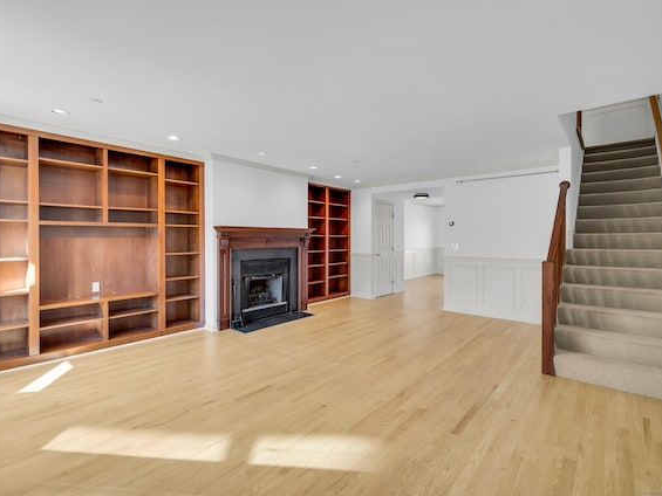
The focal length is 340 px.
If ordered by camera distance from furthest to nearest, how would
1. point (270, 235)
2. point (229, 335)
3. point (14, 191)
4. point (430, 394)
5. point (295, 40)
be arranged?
point (270, 235) > point (229, 335) > point (14, 191) > point (430, 394) > point (295, 40)

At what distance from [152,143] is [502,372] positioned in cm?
462

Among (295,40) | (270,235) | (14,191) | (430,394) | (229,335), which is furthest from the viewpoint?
(270,235)

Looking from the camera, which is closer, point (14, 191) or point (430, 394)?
point (430, 394)

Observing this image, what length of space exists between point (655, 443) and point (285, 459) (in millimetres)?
2295

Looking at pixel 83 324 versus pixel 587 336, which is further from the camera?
pixel 83 324

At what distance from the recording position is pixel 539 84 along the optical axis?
258 cm

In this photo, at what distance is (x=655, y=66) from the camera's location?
92.2 inches

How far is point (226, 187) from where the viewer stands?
484 centimetres

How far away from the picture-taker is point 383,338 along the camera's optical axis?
438 centimetres

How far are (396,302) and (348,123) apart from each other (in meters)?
4.30

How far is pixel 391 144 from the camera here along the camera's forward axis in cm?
416

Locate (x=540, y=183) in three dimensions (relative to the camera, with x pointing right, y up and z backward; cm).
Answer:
(314, 98, -514)

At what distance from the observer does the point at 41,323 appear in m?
3.59

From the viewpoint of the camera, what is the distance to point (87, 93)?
8.71ft

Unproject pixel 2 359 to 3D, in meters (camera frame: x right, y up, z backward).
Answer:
(-3.20, -1.09, -3.23)

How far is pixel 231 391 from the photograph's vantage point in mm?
2858

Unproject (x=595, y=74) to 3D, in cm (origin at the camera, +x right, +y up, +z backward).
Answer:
(187, 123, -243)

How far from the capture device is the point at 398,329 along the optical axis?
4.82 metres

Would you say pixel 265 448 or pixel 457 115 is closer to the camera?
pixel 265 448

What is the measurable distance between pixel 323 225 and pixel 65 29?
220 inches

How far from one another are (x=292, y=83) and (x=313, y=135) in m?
1.27

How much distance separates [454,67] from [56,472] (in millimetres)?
3449
